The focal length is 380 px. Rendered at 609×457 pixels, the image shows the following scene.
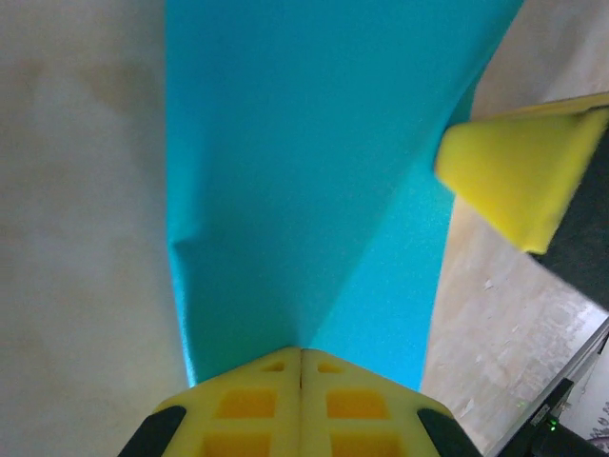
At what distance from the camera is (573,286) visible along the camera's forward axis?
8.6cm

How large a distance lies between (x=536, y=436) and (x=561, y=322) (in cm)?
15.7

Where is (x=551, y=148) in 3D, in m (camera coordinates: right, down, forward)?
(0.056, -0.018, 0.081)

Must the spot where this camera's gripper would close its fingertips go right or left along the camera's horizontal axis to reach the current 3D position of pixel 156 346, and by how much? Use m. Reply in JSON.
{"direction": "left", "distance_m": 0.028}

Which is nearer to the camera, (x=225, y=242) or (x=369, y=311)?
(x=225, y=242)

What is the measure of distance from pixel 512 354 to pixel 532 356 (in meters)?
0.06

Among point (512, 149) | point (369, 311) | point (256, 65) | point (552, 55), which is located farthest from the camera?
point (552, 55)

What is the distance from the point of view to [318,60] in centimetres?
7.1

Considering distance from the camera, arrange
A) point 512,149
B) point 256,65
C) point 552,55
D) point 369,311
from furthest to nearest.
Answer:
point 552,55 → point 369,311 → point 512,149 → point 256,65

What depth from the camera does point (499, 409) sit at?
0.28 m

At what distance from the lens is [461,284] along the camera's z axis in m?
0.15

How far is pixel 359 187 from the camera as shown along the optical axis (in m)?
0.09

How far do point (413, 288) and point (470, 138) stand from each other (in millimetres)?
50

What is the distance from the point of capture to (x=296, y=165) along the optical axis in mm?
76

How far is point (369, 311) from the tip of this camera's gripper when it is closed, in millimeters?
28

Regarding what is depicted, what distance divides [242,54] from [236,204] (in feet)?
0.08

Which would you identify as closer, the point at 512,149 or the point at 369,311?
the point at 512,149

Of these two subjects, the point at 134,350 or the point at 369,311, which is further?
the point at 369,311

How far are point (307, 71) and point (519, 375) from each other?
0.31 metres

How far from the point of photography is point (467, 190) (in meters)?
0.10

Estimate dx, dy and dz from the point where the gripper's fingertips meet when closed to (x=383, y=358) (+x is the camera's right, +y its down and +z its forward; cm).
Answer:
(2.8, 0.8, 3.1)

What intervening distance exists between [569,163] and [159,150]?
8.3 cm

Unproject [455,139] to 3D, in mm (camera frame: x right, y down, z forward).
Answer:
(44, -26, 104)

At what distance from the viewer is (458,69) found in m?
0.10

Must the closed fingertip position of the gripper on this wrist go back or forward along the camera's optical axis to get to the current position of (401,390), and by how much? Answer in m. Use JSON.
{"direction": "back", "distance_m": 0.024}

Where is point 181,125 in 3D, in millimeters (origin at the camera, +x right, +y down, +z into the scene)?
(-19, -17, 60)

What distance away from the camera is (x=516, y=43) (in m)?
0.12
